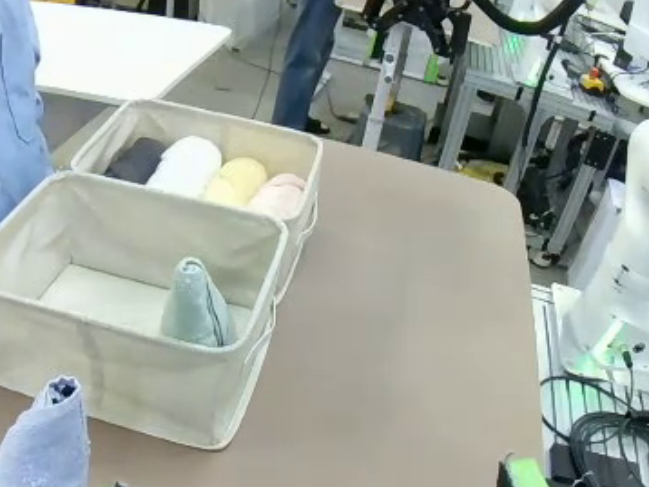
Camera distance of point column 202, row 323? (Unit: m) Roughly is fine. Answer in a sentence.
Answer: The depth of point column 202, row 323 is 0.55 metres.
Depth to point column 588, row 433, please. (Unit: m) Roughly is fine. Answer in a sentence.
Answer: Point column 588, row 433 sits 0.91 metres from the camera.
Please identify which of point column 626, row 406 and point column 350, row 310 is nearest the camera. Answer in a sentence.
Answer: In the comparison between point column 626, row 406 and point column 350, row 310, the closer to the camera is point column 350, row 310.
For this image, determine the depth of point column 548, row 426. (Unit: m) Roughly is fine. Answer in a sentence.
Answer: In this image, the depth of point column 548, row 426 is roughly 0.92 metres.
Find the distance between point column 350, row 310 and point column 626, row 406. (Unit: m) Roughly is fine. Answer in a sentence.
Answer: Going straight from point column 350, row 310 to point column 626, row 406 covers 0.52 metres.
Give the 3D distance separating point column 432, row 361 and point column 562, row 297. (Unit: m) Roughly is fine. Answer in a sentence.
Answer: The distance separating point column 432, row 361 and point column 562, row 297 is roughly 0.52 metres.
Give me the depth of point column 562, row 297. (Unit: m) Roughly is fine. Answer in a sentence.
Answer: The camera's distance to point column 562, row 297 comes out to 1.19 metres.
